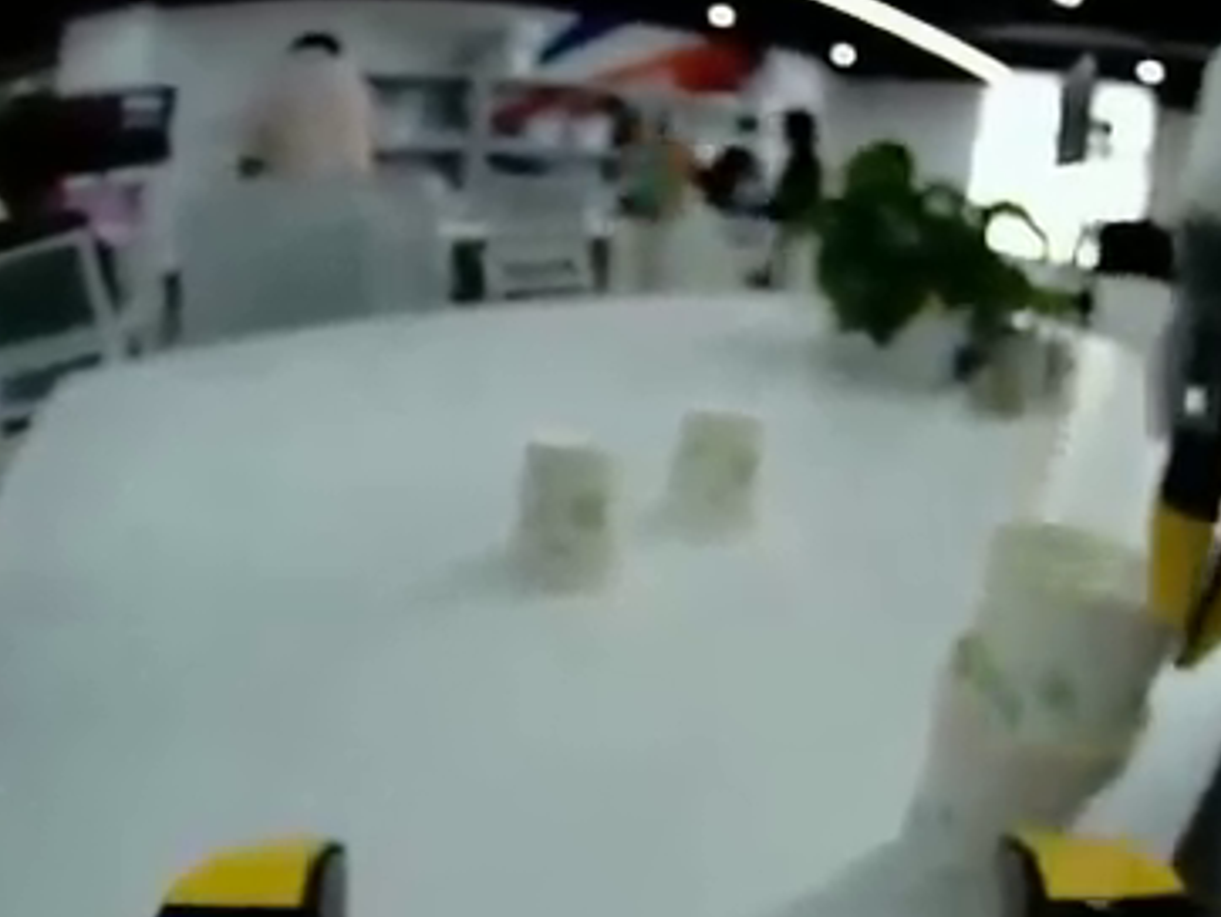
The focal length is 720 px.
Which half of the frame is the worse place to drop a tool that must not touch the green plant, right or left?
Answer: right
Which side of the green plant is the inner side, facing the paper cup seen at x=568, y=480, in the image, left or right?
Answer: left
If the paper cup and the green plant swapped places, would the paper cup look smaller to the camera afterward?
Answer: yes
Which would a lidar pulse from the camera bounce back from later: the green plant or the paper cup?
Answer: the green plant
